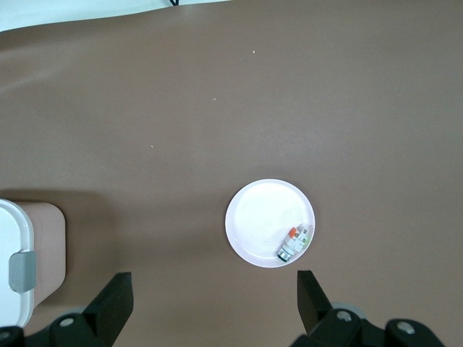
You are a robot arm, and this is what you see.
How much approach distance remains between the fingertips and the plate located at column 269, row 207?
42.0 centimeters.
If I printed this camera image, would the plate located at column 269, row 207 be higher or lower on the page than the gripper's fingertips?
Higher.
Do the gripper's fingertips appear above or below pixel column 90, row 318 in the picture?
Above.
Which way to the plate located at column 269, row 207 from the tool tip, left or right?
Right.
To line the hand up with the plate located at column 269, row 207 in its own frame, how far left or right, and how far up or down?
9.1 centimeters right, 5.9 centimeters down.
